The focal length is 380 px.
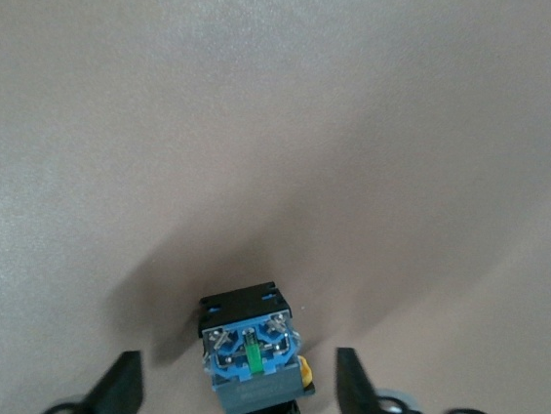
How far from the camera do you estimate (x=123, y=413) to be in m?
0.129

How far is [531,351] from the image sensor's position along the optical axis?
200 mm

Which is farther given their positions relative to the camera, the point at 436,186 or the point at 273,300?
the point at 436,186

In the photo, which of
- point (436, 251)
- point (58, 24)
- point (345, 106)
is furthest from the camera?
point (436, 251)

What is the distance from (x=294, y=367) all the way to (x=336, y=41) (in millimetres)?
127

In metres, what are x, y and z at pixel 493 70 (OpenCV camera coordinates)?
(0.094, -0.059, 0.167)

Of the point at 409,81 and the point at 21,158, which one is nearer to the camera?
the point at 21,158

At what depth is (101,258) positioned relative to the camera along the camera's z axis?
145mm

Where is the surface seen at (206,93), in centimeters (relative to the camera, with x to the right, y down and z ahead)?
(-2.6, -4.3, 14.3)

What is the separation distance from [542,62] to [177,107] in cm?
16.0

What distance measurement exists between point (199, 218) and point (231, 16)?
7.7 centimetres

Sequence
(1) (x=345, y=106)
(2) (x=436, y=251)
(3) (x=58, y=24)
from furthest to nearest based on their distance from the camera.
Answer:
(2) (x=436, y=251), (1) (x=345, y=106), (3) (x=58, y=24)

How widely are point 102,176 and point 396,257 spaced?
129 millimetres

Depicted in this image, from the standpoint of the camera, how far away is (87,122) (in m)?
0.136

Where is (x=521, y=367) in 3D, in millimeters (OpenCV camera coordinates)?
(131, 85, 200)

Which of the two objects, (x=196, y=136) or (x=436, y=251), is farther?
(x=436, y=251)

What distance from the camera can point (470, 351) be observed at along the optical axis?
0.629 feet

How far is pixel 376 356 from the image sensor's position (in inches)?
7.10

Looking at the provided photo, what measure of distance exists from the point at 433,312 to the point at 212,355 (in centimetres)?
11.0

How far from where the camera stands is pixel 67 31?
0.130 m

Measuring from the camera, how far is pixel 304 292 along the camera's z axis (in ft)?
0.547

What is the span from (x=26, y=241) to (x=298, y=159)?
0.359 feet

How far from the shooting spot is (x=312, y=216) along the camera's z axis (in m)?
0.161
